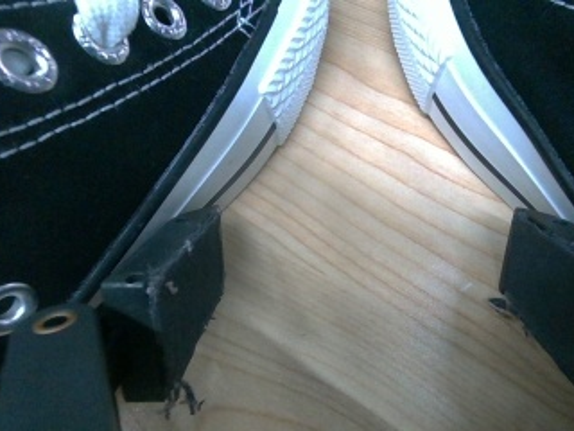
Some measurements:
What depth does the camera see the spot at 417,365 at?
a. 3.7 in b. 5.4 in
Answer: a. 3.7 in
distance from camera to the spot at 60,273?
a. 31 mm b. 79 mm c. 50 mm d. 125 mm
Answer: b. 79 mm
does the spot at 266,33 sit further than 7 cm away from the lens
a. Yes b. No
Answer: a. Yes
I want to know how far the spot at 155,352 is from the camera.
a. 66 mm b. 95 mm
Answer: a. 66 mm
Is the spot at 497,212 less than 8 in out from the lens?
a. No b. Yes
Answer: b. Yes
